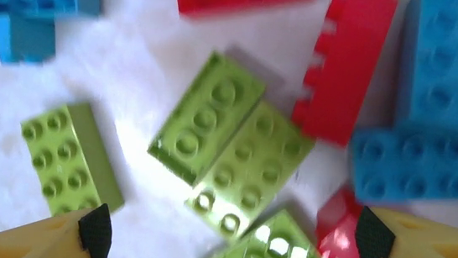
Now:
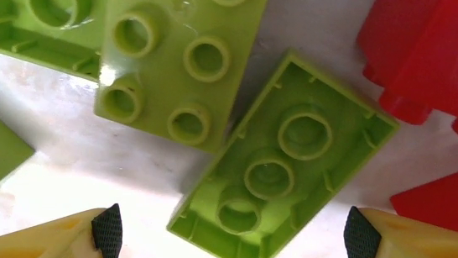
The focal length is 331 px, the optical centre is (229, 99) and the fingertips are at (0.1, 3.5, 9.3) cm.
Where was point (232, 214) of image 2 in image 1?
out of view
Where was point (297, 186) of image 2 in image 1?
out of view
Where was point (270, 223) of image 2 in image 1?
out of view
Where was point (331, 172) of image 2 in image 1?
out of view
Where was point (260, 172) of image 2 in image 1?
out of view
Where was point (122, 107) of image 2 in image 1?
[198, 207]
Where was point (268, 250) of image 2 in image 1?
out of view
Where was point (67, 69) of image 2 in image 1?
[179, 174]
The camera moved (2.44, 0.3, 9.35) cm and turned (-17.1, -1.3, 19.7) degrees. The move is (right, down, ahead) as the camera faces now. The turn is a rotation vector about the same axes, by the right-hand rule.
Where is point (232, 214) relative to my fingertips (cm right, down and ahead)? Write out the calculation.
Match in image 1: out of view, so can't triangulate
Estimated depth ≈ 10.0 cm
Right of the camera = (x - centre x) * depth / focal length = (232 - 229) * 10.0 / 331 = 0.1 cm
Down from the camera = (y - centre y) * depth / focal length = (214 - 99) * 10.0 / 331 = 3.5 cm
Offset = (right, down, depth) - fingertips = (0.1, 3.5, 10.0) - (0.1, 3.5, 9.3) = (0.0, 0.0, 0.7) cm
Would closing now pinch that exact spot? maybe
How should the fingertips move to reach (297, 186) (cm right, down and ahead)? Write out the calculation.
Match in image 1: out of view, so can't triangulate
Estimated depth ≈ 9.4 cm
Right of the camera = (x - centre x) * depth / focal length = (297 - 229) * 9.4 / 331 = 1.9 cm
Down from the camera = (y - centre y) * depth / focal length = (186 - 99) * 9.4 / 331 = 2.5 cm
Offset = (right, down, depth) - fingertips = (1.9, 2.5, 9.4) - (0.1, 3.5, 9.3) = (1.8, -1.0, 0.1) cm
Would closing now pinch that exact spot? maybe
